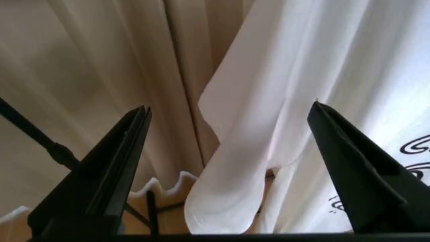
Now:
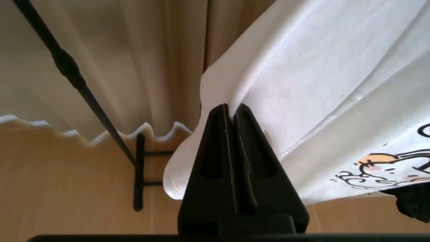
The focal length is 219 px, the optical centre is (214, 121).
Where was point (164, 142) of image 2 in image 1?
[174, 194]
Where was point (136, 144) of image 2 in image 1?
[146, 203]
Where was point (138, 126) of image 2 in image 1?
[145, 182]
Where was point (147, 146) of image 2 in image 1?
[158, 202]
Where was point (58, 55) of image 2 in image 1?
[52, 148]
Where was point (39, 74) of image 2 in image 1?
[43, 159]
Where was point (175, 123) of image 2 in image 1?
[181, 172]
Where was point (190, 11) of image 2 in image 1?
[167, 76]
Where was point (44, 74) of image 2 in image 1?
[48, 158]
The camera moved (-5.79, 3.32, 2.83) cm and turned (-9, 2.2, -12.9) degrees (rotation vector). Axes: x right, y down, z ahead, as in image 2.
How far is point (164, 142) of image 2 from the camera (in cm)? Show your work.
In image 1: (174, 194)
Lens distortion: small
With the camera's turn undone = (174, 194) rotated by (9, -2.2, 12.9) degrees = (156, 147)
Shift in x = 156 - 164 = -8 px, too small to triangulate
Estimated depth: about 124.2 cm
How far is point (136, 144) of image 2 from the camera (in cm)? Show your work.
In image 1: (146, 203)
Lens distortion: small
With the camera's turn undone = (146, 203) rotated by (9, -2.2, 12.9) degrees = (127, 149)
Shift in x = 127 - 136 = -9 px, too small to triangulate
Estimated depth: about 123.3 cm
